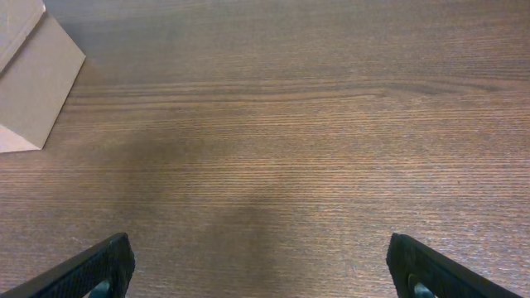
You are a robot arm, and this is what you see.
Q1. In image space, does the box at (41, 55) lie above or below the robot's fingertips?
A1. above

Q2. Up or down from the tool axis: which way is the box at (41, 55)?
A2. up

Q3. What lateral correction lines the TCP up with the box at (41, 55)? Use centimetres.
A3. left 21.6cm

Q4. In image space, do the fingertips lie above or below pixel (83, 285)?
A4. above

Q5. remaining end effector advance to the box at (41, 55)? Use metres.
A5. 0.200m

